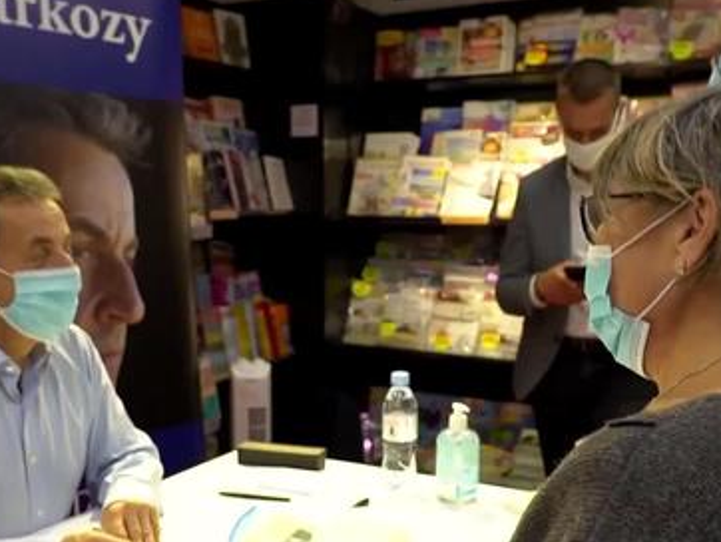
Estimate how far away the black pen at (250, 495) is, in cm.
199.4
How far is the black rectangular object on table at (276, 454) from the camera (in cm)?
225.0
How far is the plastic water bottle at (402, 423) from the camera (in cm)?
217.8
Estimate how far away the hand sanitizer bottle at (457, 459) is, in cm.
197.9
